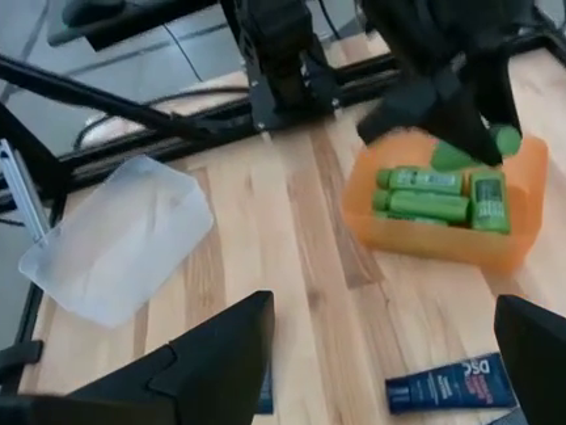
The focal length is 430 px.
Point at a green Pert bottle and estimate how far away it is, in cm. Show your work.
Pixel: (489, 192)
Endpoints: (472, 202), (506, 202)
Size in pixels = 506 − 472 = 34 px
Physical size ≈ 3.6 cm
Depth = focal length × physical size / size in pixels = 430 × 3.6 / 34 = 45.5 cm
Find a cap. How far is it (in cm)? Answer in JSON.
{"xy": [380, 196], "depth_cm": 46.7}
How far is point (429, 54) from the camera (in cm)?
29.5
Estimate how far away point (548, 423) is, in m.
0.08
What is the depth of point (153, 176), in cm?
53.0
